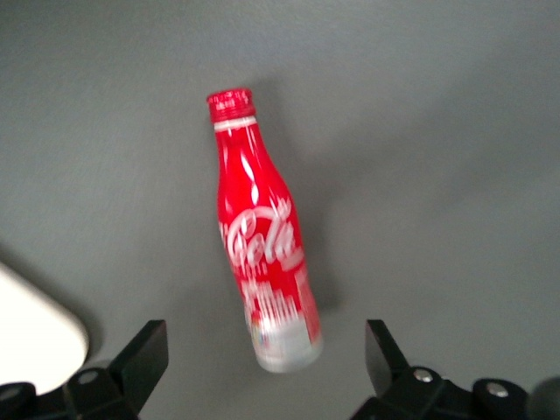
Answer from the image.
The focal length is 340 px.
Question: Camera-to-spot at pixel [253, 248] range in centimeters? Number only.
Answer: 20

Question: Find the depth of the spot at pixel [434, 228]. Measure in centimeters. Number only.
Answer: 25

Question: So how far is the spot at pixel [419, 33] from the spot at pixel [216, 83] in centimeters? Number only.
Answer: 13

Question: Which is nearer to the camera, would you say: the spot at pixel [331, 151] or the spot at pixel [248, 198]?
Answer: spot at pixel [248, 198]

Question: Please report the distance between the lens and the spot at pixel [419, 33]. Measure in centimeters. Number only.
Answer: 21

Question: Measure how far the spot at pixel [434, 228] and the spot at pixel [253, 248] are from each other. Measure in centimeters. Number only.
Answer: 14

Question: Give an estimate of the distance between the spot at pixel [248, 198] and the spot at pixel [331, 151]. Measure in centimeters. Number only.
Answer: 7

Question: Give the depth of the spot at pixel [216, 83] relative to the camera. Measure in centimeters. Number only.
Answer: 21

